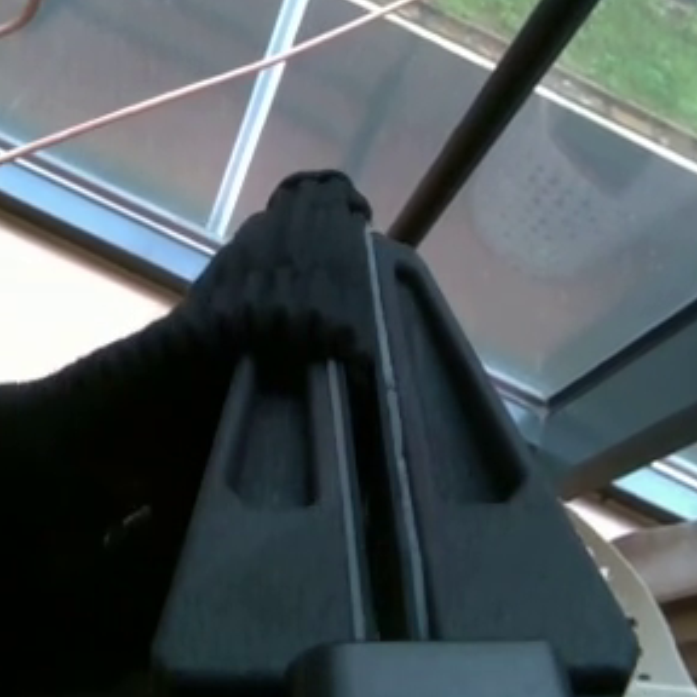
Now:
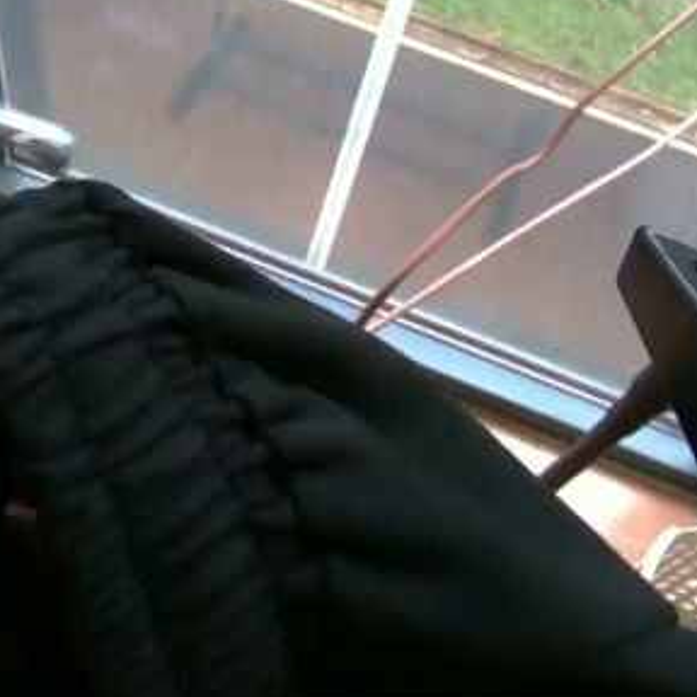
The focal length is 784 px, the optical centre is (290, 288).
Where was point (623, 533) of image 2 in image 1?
hidden
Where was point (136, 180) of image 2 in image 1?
out of view
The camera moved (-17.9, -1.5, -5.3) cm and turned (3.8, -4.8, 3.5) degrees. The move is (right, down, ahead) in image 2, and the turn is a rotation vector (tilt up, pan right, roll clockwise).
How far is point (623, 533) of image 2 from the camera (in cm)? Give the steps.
Match in image 1: hidden, so can't triangulate
Depth ≈ 133.7 cm
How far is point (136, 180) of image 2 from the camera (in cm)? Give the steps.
Match in image 1: out of view, so can't triangulate
Depth ≈ 147.0 cm
